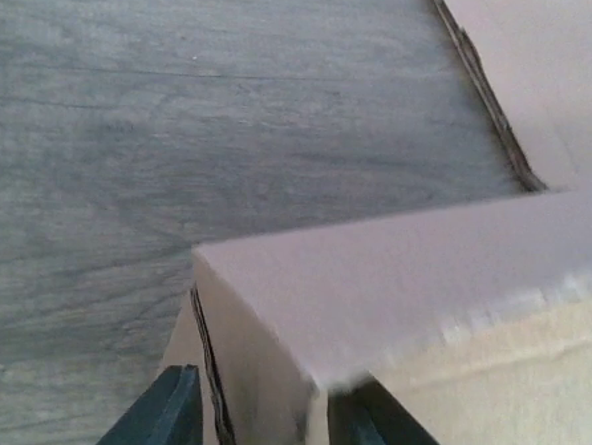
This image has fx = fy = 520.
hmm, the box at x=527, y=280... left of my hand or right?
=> Right!
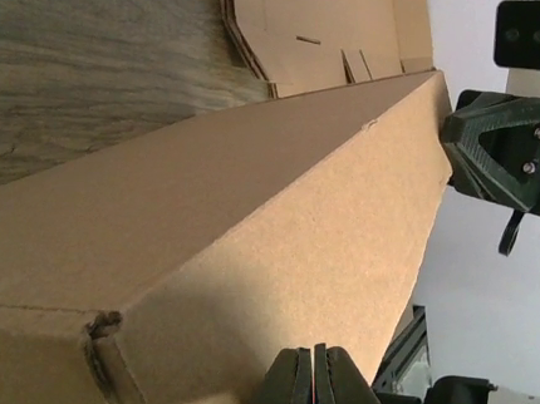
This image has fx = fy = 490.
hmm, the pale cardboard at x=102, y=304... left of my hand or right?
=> Left!
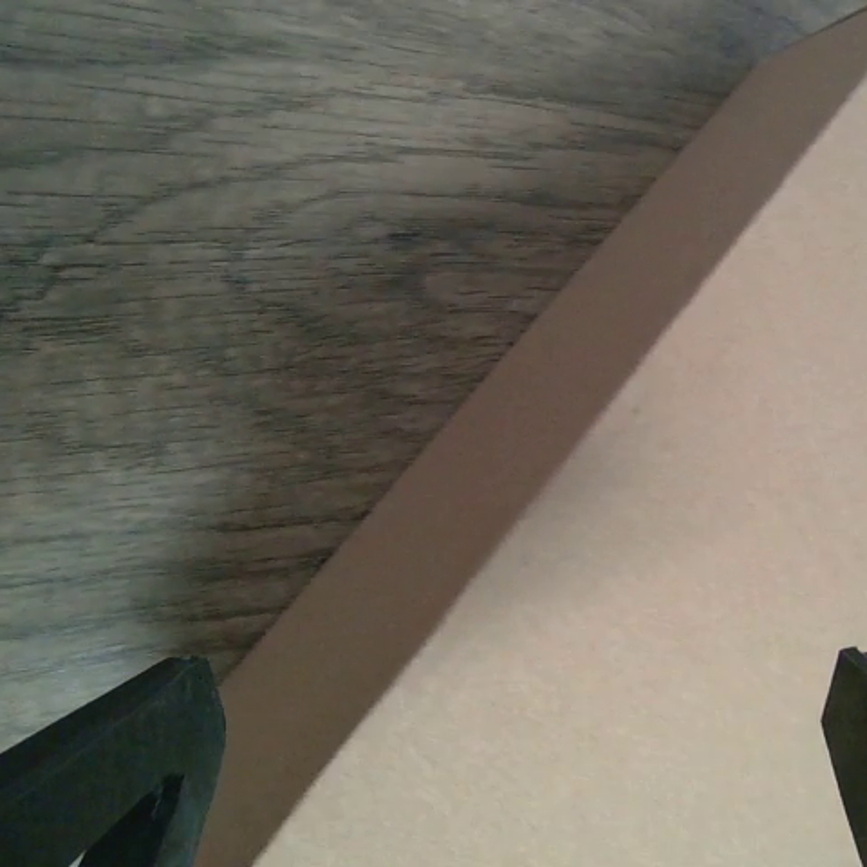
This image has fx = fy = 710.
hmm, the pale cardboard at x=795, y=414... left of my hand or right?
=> Right!
